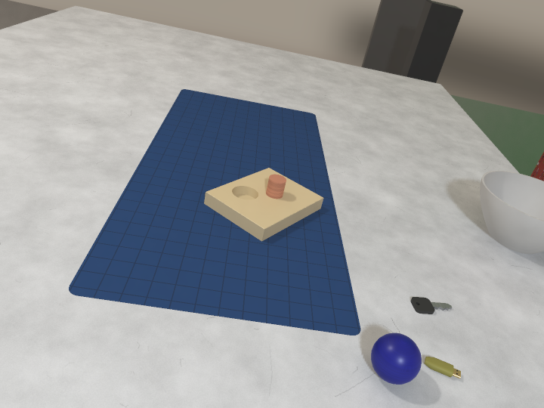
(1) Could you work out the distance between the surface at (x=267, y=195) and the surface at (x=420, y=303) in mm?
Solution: 214
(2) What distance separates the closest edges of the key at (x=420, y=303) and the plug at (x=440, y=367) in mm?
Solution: 60
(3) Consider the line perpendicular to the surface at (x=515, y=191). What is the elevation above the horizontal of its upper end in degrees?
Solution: 25
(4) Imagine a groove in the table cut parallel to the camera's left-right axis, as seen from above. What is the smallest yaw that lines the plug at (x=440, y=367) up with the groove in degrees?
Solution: 21
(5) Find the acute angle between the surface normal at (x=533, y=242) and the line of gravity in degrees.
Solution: 59
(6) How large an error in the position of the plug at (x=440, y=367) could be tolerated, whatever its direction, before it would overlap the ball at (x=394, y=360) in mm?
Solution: 21
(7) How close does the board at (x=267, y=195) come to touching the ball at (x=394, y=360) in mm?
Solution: 174
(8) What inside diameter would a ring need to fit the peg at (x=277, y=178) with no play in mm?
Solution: 21
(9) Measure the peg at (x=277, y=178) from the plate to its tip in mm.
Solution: 22
